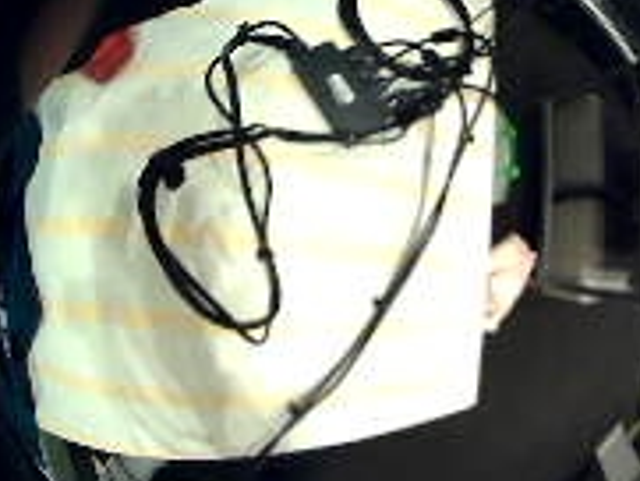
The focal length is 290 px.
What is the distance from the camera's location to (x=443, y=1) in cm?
24.9

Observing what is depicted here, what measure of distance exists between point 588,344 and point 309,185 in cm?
119.6

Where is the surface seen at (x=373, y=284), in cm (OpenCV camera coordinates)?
(4.6, 3.9, 25.4)

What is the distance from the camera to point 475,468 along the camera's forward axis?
0.65 m

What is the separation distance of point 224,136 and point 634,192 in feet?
4.88

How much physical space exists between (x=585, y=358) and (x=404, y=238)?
109.5 centimetres

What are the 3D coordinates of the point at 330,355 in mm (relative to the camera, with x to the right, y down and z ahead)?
(5, 99, 244)

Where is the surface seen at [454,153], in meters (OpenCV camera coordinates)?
(0.123, -0.084, 0.246)

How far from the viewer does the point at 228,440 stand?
0.22 m

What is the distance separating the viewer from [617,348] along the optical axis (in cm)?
66.6

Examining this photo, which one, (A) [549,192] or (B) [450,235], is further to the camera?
(A) [549,192]

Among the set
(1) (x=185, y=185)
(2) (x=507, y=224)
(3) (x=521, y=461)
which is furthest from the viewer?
(2) (x=507, y=224)

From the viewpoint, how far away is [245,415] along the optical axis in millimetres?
223

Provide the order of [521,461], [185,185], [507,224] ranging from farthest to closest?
1. [507,224]
2. [521,461]
3. [185,185]

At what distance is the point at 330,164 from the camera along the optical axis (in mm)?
244

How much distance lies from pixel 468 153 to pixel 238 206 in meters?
0.23

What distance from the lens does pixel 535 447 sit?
0.64 metres

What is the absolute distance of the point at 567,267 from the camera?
0.79 meters

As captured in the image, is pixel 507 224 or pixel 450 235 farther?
pixel 507 224

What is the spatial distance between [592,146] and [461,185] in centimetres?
119.2

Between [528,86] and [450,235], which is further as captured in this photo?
[528,86]

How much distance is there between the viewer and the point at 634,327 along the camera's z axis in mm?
654

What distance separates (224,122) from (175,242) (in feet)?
0.32
